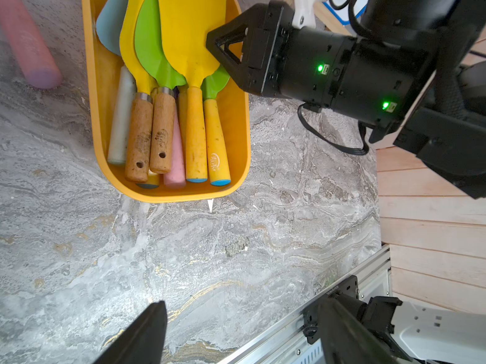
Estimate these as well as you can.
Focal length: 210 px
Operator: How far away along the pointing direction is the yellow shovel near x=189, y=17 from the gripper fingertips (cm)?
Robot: Moving straight along its axis, the tool tip reaches the level of the yellow shovel near x=189, y=17 after 21.0 cm.
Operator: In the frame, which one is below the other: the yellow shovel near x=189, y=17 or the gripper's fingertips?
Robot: The gripper's fingertips appear below the yellow shovel near x=189, y=17 in the frame.
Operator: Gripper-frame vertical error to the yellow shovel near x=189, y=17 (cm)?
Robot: The TCP, moving up or down in the gripper frame to center on the yellow shovel near x=189, y=17, needs to go 14.1 cm up.
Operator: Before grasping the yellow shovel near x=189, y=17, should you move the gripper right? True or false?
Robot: False
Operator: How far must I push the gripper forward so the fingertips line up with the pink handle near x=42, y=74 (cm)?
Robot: Projected onto the approach axis, the distance from the fingertips to the pink handle near x=42, y=74 comes to 13.8 cm.
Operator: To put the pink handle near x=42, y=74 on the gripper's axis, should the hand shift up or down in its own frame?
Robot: In the gripper's frame, the vertical direction toward the pink handle near x=42, y=74 is up.
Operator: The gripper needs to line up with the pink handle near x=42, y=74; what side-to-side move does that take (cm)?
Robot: In the left-right direction, the pink handle near x=42, y=74 is displaced from the claw by 17.0 cm left.
